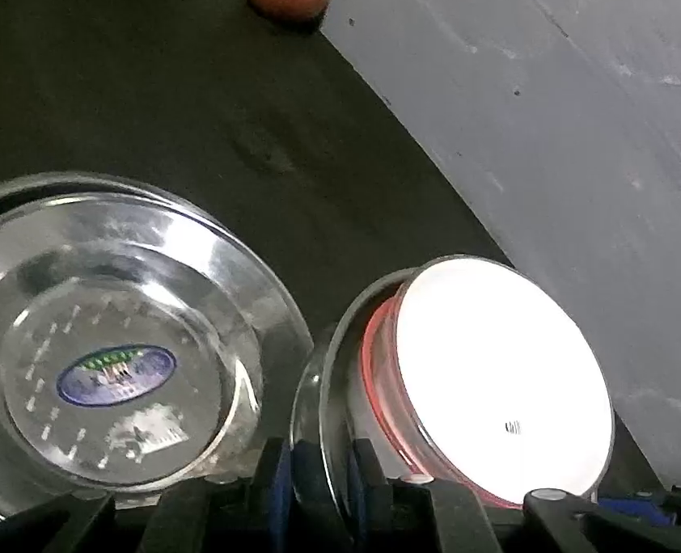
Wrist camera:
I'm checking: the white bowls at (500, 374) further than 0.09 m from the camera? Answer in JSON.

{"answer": true}

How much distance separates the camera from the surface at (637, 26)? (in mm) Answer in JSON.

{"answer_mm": 326}

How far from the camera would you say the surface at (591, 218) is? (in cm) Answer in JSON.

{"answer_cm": 38.1}

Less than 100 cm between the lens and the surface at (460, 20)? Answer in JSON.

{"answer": true}

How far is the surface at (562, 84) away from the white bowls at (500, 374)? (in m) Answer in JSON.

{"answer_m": 0.271}

